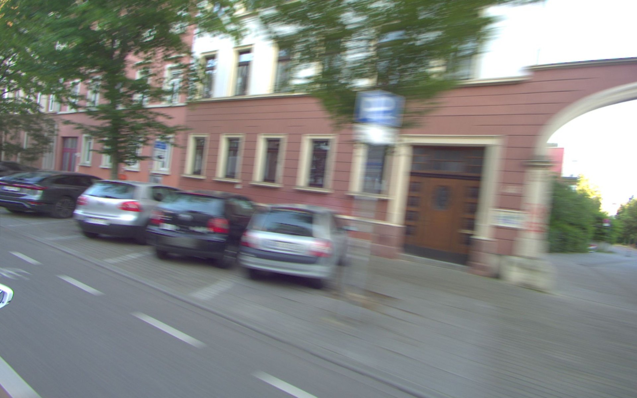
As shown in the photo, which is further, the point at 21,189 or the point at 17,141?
the point at 17,141

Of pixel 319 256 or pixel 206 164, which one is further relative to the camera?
pixel 206 164

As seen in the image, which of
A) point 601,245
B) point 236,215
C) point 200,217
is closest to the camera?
point 200,217

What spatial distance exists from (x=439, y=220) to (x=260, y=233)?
6.10 m

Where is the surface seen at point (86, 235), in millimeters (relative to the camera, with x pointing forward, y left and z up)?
(7979, 5688, -650)

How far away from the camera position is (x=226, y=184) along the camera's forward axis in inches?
549

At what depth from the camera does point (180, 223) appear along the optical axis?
6.16 metres

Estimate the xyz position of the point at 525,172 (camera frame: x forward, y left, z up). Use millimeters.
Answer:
(8442, -5288, 869)

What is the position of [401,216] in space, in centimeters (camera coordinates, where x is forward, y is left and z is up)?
(1028, -257, -26)

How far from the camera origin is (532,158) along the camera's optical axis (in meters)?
8.37

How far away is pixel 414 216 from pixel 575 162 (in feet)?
117

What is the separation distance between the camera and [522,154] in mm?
8482

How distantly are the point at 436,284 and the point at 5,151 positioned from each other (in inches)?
1391

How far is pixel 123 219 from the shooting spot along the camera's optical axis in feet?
24.3

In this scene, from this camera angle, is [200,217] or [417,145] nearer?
[200,217]

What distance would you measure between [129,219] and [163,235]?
1.87 metres

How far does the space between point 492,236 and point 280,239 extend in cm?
619

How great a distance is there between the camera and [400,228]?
10178 mm

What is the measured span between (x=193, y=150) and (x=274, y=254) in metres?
11.7

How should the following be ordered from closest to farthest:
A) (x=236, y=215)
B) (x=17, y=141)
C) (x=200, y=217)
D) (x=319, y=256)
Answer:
(x=319, y=256) < (x=200, y=217) < (x=236, y=215) < (x=17, y=141)

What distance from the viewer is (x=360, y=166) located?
10840 millimetres

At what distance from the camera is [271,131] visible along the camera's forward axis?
12800mm

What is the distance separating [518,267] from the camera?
8184 millimetres
